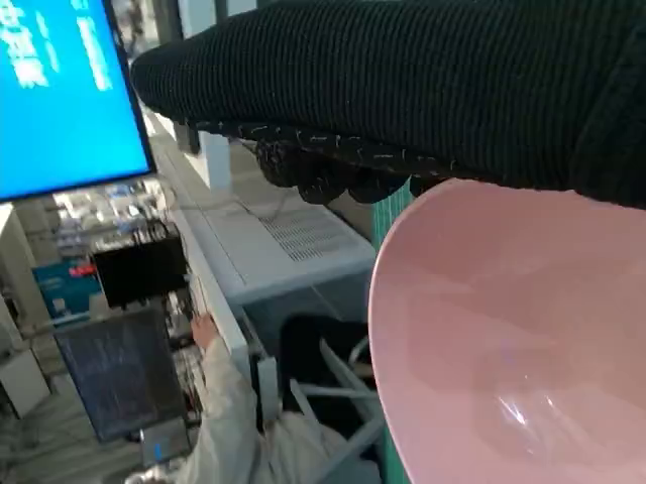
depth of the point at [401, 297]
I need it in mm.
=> 161 mm
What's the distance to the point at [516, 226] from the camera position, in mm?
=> 135 mm
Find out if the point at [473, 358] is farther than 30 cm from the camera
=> Nope
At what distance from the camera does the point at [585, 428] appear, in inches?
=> 6 in
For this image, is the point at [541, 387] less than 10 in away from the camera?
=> Yep
